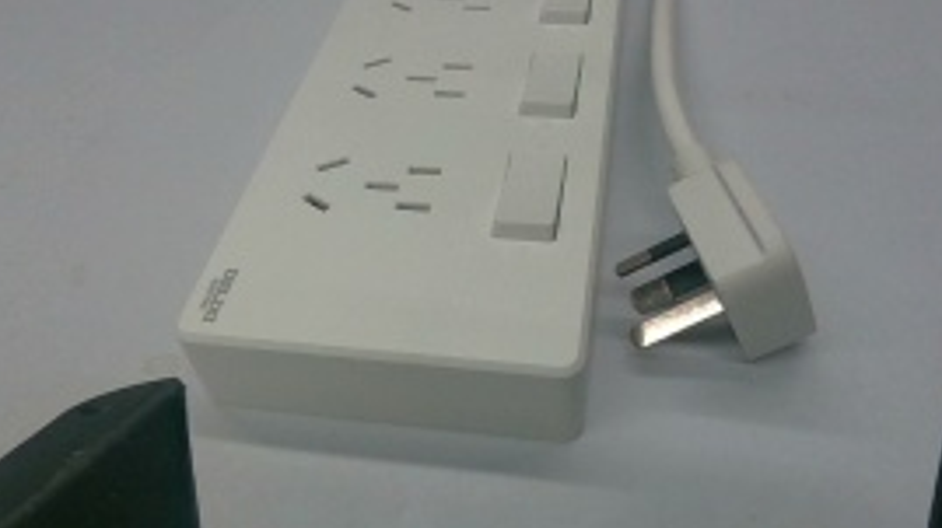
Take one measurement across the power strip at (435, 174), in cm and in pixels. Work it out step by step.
Real size ≈ 8.3 cm
Opposite edges: (265, 159), (600, 190)
Apparent size = √((600 − 265)² + (190 − 159)²) = 336 px
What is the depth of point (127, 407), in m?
0.079
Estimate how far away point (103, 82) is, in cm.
26.0
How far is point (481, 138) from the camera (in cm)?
18.9
